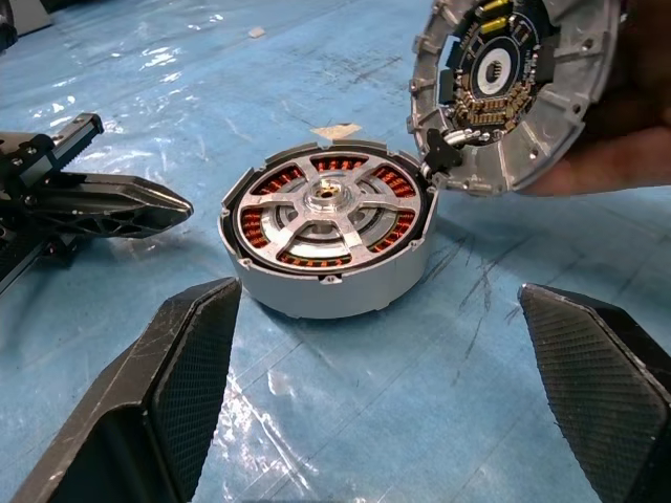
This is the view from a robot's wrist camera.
depth from camera for the surface at x=38, y=305
[cm]
20

The surface at x=73, y=377 from the spoked rotor @ x=324, y=212, distance (cm)?
13

Could you estimate how far the spoked rotor @ x=324, y=212 is from the camera (cm)?
17

Distance to the surface at x=381, y=34 exceeds distance to the surface at x=572, y=323 by how much (cm)?
32

How much distance separates the camera from the surface at x=69, y=325 (cm)?
19

For this image, determine the depth of the surface at x=73, y=377. [cm]
17

How far away from the viewer does the surface at x=303, y=131 sit (cm)?
29

